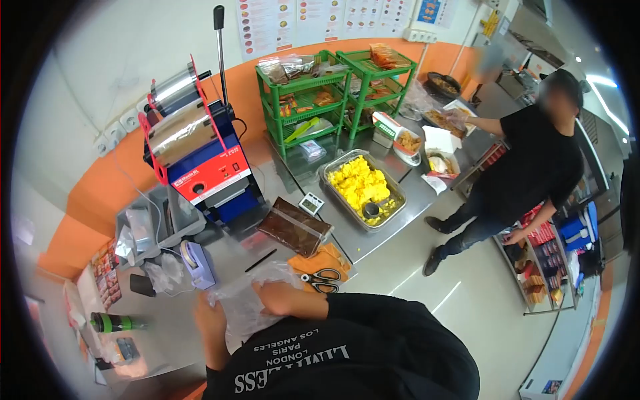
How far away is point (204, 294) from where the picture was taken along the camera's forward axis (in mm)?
437

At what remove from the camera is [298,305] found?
0.396m

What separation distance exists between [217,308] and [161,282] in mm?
373

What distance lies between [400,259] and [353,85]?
1.496 meters

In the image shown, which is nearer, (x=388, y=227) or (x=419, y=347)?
(x=419, y=347)

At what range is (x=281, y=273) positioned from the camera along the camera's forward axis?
1.513ft

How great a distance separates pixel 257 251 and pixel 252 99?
0.775 meters

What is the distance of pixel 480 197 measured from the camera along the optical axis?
47.62 inches

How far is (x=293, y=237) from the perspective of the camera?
2.154ft

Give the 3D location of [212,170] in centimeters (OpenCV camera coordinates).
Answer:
(-27.6, -8.2, 44.7)

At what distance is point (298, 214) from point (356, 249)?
23.3 centimetres

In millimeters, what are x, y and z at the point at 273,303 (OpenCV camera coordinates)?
(-113, 226, 411)

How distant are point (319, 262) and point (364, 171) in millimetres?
372

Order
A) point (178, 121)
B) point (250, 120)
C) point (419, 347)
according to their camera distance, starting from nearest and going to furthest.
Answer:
point (419, 347) < point (178, 121) < point (250, 120)

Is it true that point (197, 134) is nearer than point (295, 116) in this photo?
Yes

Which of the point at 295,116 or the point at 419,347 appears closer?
the point at 419,347

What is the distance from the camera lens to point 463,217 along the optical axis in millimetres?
1320

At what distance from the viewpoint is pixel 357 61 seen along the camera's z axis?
672mm

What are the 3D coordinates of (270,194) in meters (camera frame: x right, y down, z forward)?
(-0.282, -0.047, 1.067)

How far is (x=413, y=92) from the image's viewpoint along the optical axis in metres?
0.999

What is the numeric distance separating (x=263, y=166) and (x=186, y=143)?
27.55 inches

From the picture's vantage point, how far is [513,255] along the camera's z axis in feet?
4.297

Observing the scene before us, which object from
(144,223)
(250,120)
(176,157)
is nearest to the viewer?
(176,157)
